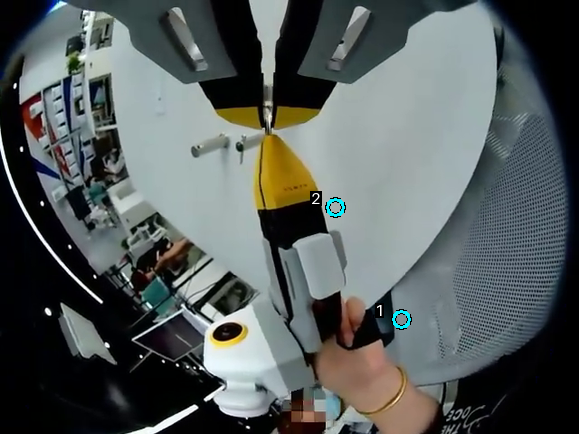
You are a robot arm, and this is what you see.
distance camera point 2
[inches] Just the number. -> 9.8
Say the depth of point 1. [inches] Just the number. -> 8.3
